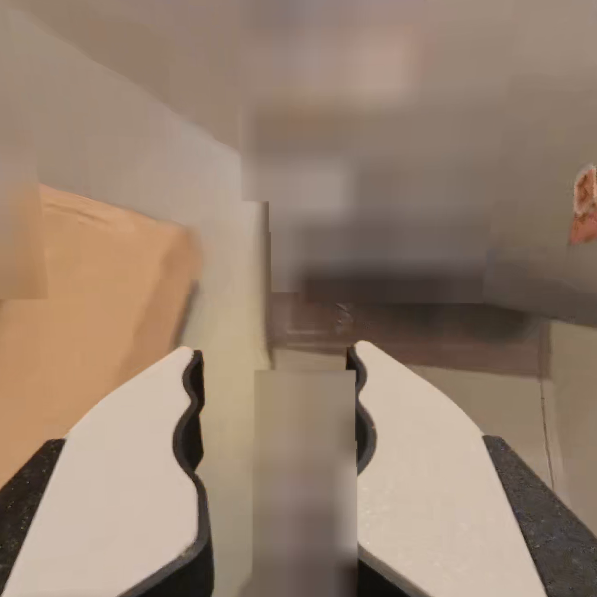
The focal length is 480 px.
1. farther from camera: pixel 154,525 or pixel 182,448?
pixel 182,448
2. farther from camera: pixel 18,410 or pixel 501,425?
pixel 501,425
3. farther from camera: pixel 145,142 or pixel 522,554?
pixel 145,142
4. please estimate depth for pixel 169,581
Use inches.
2.4
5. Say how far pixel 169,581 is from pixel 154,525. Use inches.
0.4
